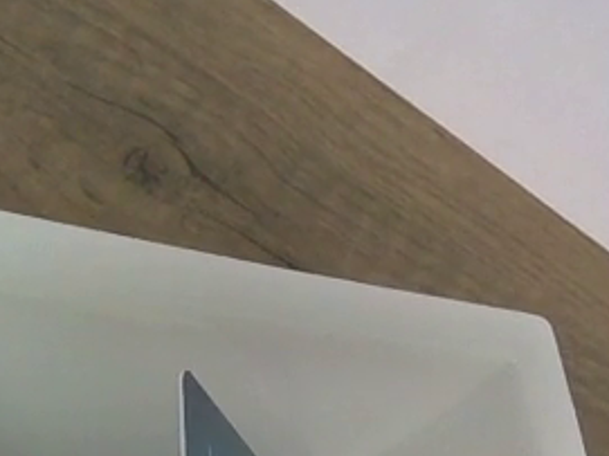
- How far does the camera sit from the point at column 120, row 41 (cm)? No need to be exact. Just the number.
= 25
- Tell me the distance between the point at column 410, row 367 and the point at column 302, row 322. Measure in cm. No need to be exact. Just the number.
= 2
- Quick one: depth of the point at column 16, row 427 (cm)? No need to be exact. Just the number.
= 14
